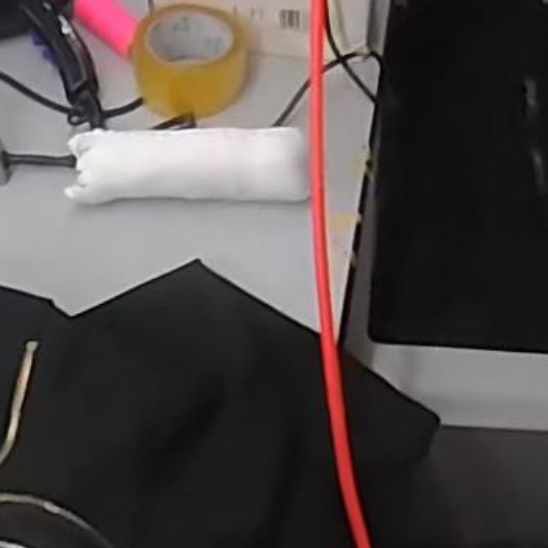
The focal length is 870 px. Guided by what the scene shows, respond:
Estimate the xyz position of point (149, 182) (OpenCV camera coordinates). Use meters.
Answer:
(-0.105, -0.079, 0.737)

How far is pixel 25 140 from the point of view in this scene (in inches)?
32.02

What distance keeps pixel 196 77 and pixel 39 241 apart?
0.716 ft

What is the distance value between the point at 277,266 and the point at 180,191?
109 millimetres

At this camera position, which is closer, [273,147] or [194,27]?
[273,147]

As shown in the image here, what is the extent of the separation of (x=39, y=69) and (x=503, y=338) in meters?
0.530

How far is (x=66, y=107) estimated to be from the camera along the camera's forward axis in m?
0.827

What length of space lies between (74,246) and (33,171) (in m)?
0.108

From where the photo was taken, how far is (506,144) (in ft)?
3.259

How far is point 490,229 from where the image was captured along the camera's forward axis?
94.2 cm

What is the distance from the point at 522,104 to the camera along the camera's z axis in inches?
40.23

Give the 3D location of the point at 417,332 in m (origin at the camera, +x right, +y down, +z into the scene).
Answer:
(0.146, 0.058, 0.895)

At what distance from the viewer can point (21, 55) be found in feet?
2.831

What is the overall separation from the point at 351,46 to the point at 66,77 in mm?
282

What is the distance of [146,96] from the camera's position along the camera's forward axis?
0.829 m

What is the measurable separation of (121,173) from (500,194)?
1.454ft

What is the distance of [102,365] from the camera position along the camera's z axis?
0.602 m

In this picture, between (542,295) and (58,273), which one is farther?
(542,295)

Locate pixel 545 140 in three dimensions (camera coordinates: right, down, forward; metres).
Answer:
(0.316, -0.156, 0.990)

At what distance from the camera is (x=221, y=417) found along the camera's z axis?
564mm
